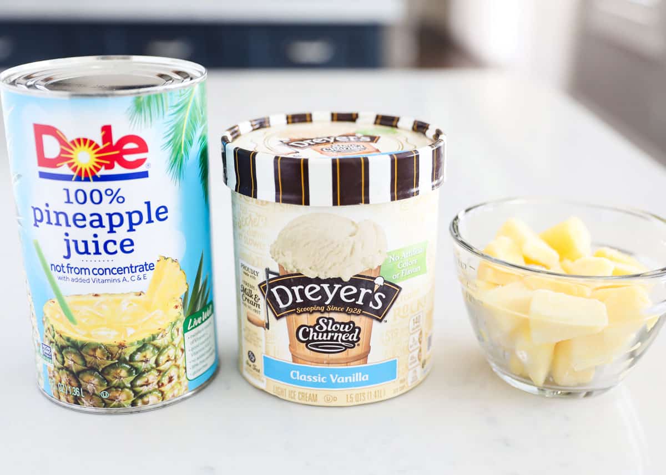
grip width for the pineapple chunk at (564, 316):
24 mm.
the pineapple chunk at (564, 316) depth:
583 mm.
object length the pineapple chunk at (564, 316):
41 mm.
